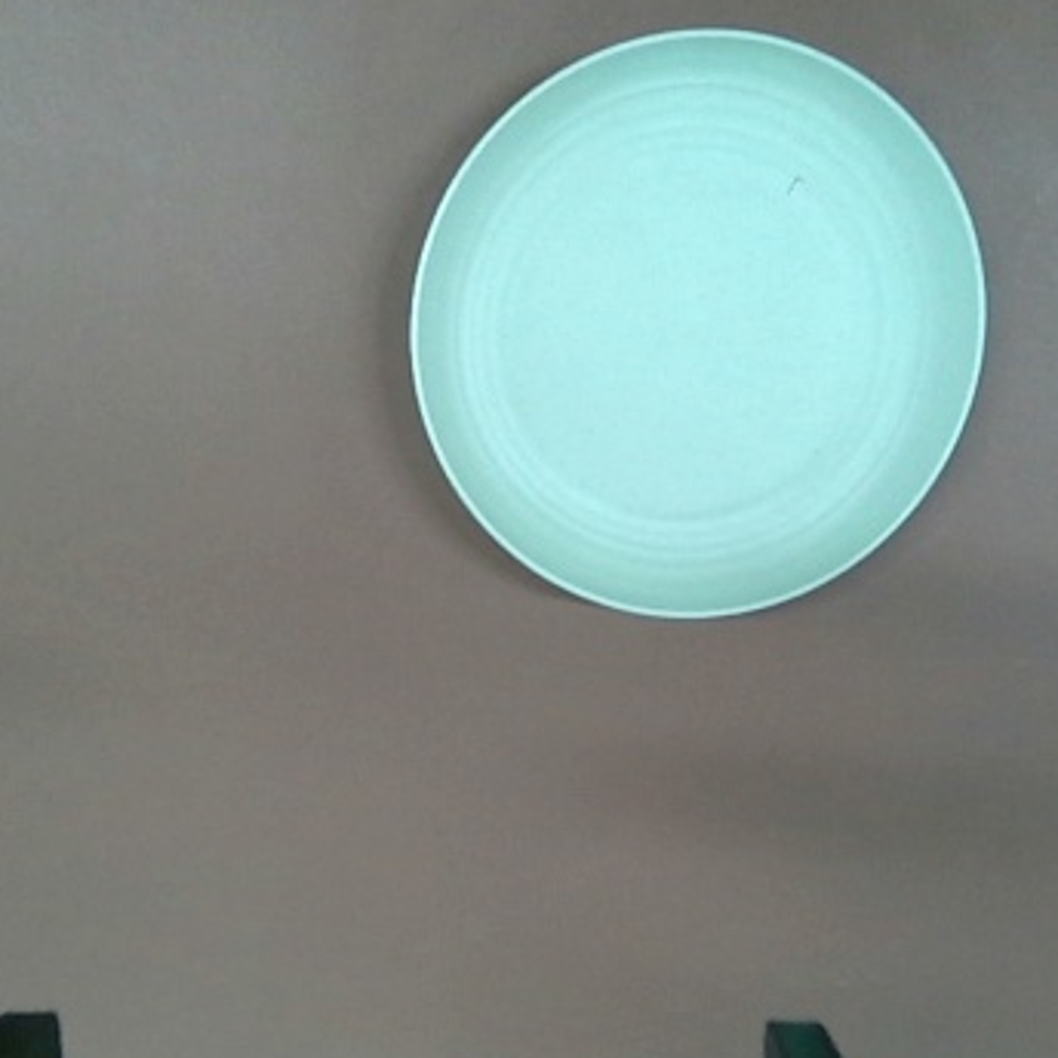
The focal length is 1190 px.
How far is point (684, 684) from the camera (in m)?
0.53
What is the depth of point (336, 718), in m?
0.53
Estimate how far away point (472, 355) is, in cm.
48.2
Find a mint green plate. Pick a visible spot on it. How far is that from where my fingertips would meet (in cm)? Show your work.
Where the fingertips would meet: pixel (424, 1047), depth ≈ 16.4 cm
Mint green plate: pixel (702, 293), depth ≈ 47.9 cm
Forward = object depth - fingertip depth = 47.9 - 16.4 = 31.5 cm
Right of the fingertips ≈ 9.1 cm
Down from the fingertips ≈ -18.9 cm
Straight-line distance = sqrt(forward^2 + right^2 + down^2) = sqrt(31.5^2 + 9.1^2 + (-18.9)^2) = 37.8 cm
